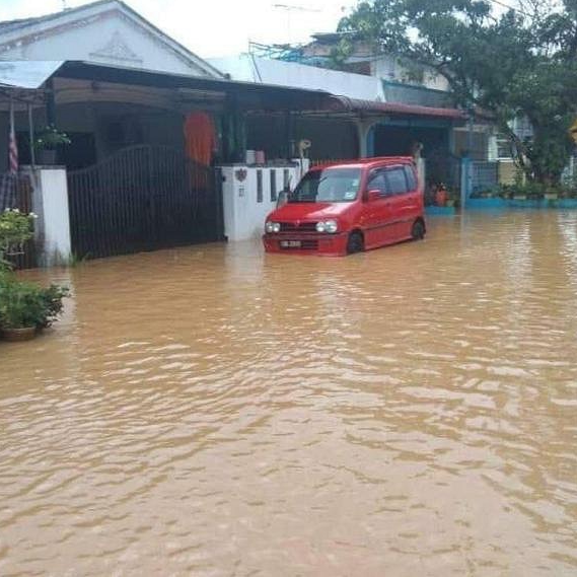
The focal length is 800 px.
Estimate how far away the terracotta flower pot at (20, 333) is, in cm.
794.9
